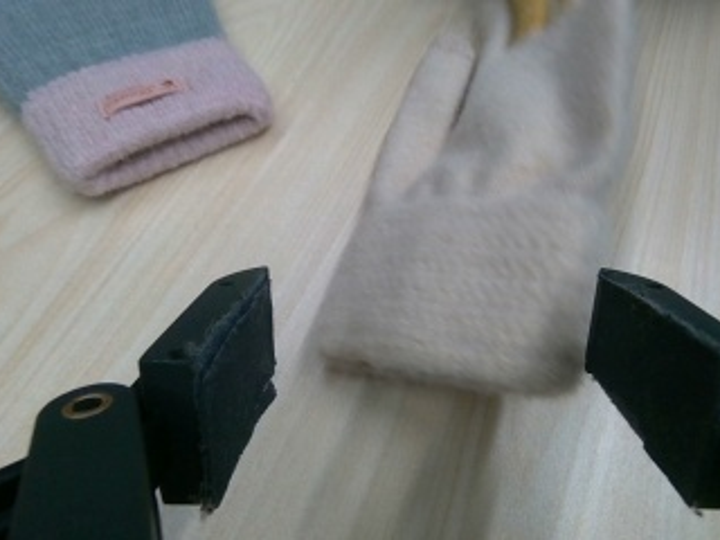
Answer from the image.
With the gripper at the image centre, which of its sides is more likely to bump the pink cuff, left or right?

left

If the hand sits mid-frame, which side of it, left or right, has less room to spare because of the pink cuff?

left

